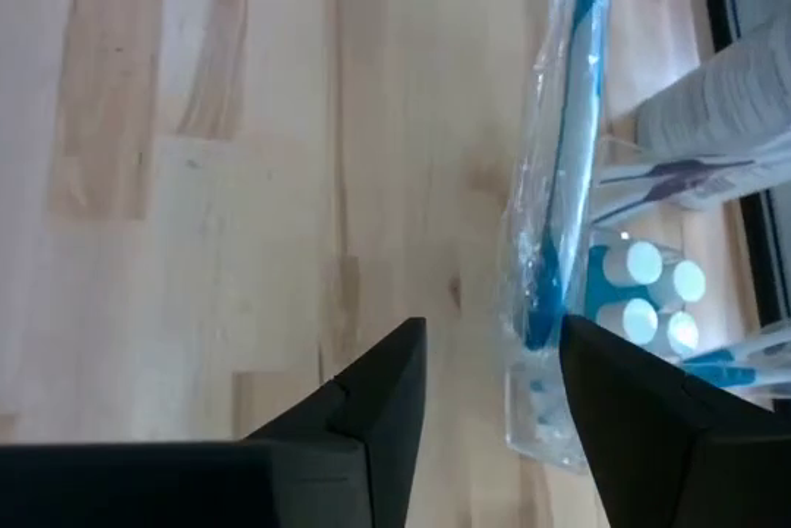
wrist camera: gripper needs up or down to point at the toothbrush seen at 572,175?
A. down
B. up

B

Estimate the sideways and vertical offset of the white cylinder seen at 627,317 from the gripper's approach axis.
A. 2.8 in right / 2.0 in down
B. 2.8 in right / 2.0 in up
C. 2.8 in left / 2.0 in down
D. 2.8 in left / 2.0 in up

A

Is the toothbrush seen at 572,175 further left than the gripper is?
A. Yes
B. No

B

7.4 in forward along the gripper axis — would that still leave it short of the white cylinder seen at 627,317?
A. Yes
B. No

B

